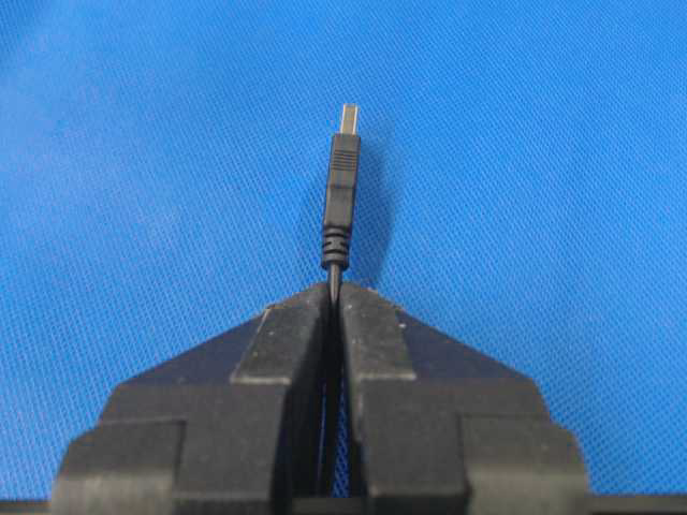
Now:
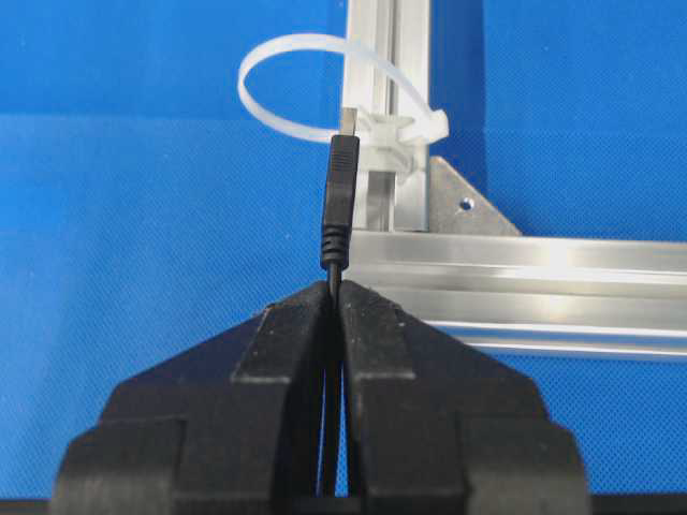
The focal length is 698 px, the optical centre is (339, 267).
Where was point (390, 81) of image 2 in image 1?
out of view
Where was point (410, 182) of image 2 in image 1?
out of view
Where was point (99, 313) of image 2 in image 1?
out of view
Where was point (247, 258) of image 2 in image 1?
out of view
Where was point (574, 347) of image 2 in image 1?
out of view
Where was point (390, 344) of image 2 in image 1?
on the gripper
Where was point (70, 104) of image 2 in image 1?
out of view
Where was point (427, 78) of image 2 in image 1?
out of view
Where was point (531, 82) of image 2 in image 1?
out of view
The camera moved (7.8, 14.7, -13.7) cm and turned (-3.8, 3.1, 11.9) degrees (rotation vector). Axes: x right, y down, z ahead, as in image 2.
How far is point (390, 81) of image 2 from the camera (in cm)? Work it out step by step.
In image 1: out of view, so can't triangulate
Depth by eye ~ 24.0 cm
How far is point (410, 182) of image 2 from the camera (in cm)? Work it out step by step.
In image 1: out of view, so can't triangulate
Depth by eye ~ 22.1 cm
